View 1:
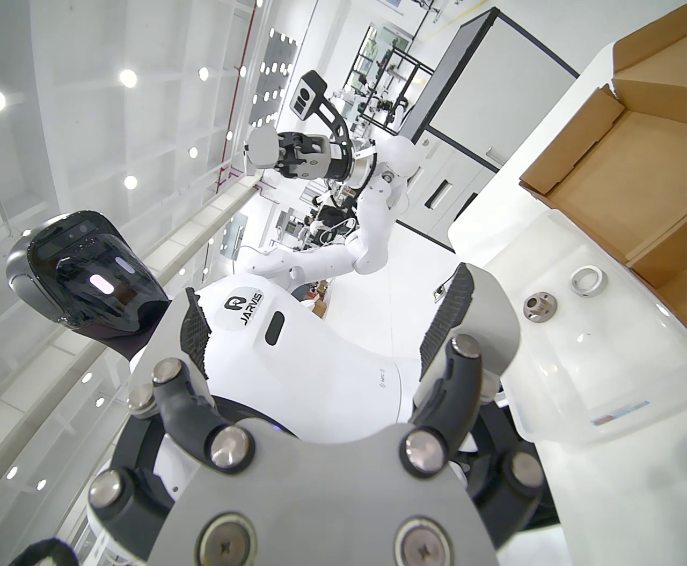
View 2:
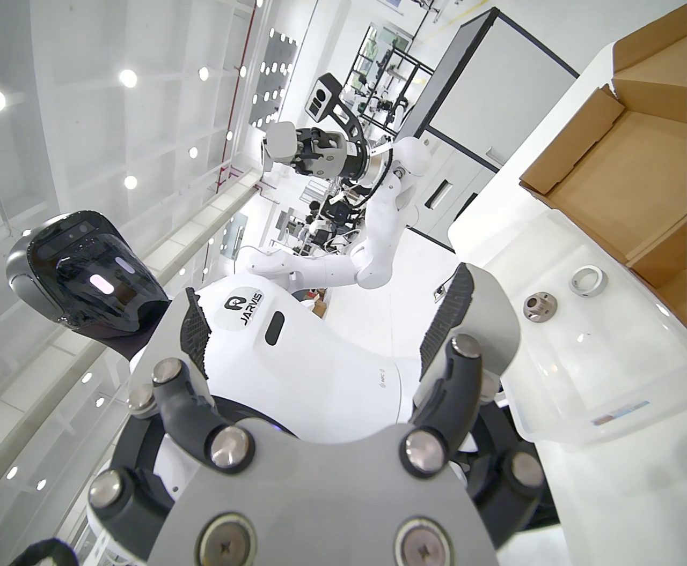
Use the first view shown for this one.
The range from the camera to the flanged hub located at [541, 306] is 42 cm.
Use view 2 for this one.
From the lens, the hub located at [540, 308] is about 42 cm away.
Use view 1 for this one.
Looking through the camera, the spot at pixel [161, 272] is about 432 cm away.
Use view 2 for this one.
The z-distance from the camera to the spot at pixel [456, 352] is 7 cm.
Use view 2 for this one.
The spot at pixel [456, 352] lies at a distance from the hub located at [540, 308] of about 48 cm.
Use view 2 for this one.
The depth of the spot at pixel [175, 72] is 384 cm.
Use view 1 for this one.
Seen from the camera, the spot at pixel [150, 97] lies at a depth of 368 cm.
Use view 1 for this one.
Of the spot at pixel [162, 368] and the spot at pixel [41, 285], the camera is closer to the spot at pixel [162, 368].
